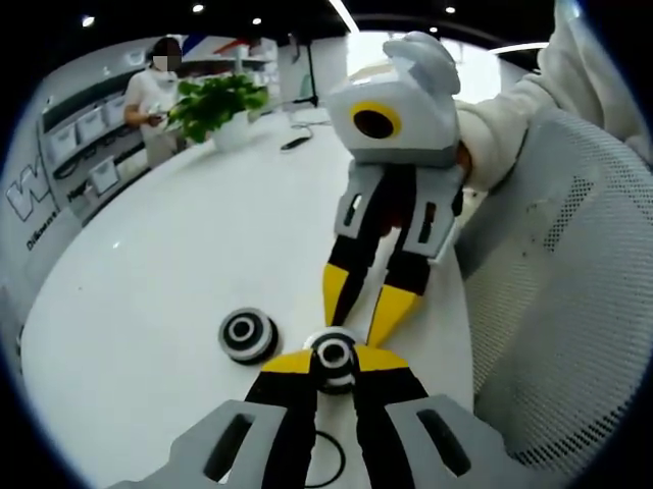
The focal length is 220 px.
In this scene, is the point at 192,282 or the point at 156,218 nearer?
the point at 192,282

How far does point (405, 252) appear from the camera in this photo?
12.1 cm

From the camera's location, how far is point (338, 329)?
13.5 cm

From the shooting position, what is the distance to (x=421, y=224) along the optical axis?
11.9cm

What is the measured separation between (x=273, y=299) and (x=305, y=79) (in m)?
2.092

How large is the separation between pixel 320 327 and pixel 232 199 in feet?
0.912

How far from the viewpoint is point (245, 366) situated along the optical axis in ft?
0.433

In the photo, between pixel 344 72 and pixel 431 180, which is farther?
pixel 344 72

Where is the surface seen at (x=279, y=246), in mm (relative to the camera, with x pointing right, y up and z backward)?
(-56, 4, -230)

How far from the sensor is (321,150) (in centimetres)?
48.8

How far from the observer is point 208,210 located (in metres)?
0.313

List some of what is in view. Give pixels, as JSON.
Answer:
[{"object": "dark rubber ring", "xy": [335, 381]}]

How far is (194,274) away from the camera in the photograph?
20.6 cm

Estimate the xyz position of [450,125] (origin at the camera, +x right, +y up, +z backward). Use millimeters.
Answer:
(62, 65, -87)

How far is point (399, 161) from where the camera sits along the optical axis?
13.0cm

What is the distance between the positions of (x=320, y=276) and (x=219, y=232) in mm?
161

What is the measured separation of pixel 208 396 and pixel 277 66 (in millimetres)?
4862

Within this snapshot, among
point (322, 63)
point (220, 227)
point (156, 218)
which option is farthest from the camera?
point (322, 63)
